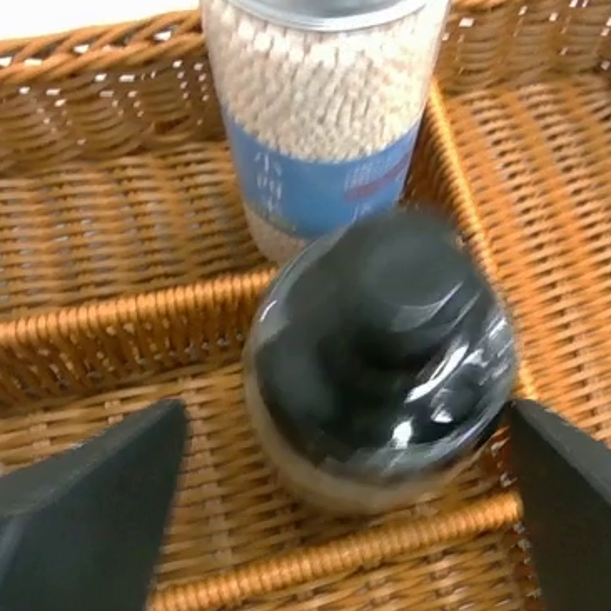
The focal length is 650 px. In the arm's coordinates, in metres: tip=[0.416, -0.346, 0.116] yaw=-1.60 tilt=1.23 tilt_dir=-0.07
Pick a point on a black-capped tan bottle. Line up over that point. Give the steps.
Black-capped tan bottle: pixel (378, 359)
Going straight down, the gripper lands at: (344, 415)
Gap right in the image ≈ 0.003 m
Gap up in the image ≈ 0.002 m
Image right, in the arm's axes = (cos(yaw), sin(yaw)) = (cos(-1.60), sin(-1.60)) = (-0.029, -1.000)
Image up, in the arm's axes = (-sin(yaw), cos(yaw)) = (1.000, -0.029)
Move = gap right × image right + gap up × image up = 0.003 × (-0.029, -1.000) + 0.002 × (1.000, -0.029) = (0.002, -0.003) m
Target = tip + move = (0.416, -0.346) + (0.002, -0.003) = (0.418, -0.349) m
Length of the move = √(0.002² + (-0.003)²) = 0.004 m
Already lined up (within 0.02 m)? 0.004 < 0.02, so yes
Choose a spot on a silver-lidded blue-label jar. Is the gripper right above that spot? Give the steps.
Silver-lidded blue-label jar: pixel (328, 82)
Going straight down, the gripper lands at: (344, 415)
Gap right in the image ≈ -0.007 m
Gap up in the image ≈ 0.068 m
Image right, in the arm's axes = (cos(yaw), sin(yaw)) = (cos(-1.60), sin(-1.60)) = (-0.029, -1.000)
Image up, in the arm's axes = (-sin(yaw), cos(yaw)) = (1.000, -0.029)
Move = gap right × image right + gap up × image up = -0.007 × (-0.029, -1.000) + 0.068 × (1.000, -0.029) = (0.068, 0.005) m
Target = tip + move = (0.416, -0.346) + (0.068, 0.005) = (0.484, -0.341) m
Length of the move = √(0.068² + 0.005²) = 0.068 m
Lined up (within 0.02 m)? 0.068 ≥ 0.02, so no
